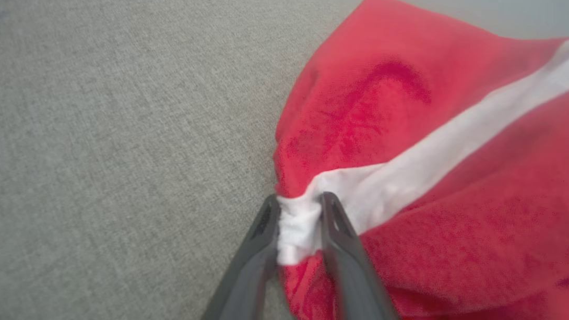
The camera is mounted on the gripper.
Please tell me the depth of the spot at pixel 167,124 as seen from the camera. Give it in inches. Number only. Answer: 4.7
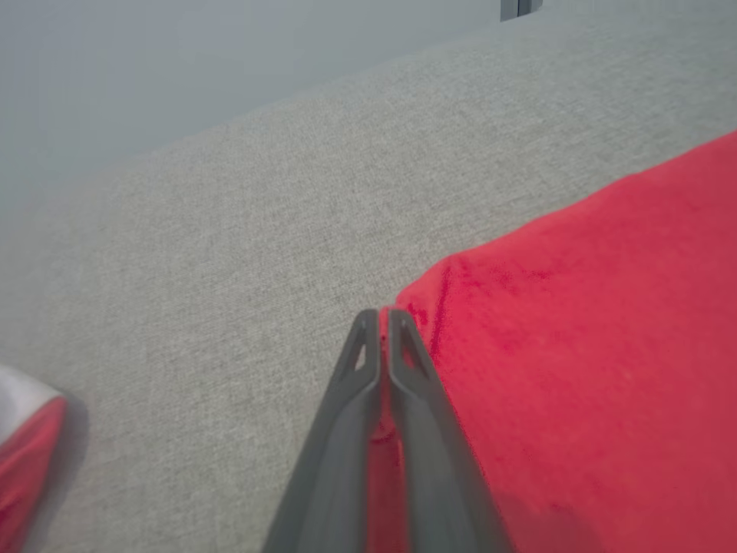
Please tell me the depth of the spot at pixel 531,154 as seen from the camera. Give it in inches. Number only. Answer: 5.9
